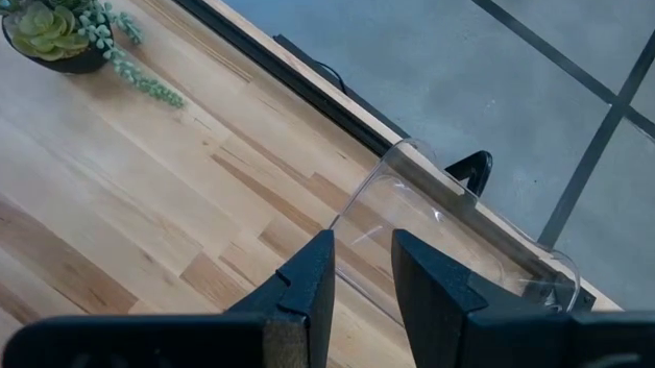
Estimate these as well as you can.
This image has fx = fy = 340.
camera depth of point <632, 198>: 1521 millimetres
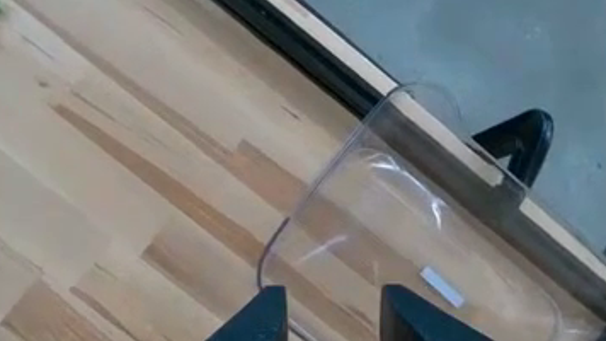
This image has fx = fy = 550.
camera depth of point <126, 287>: 377 millimetres
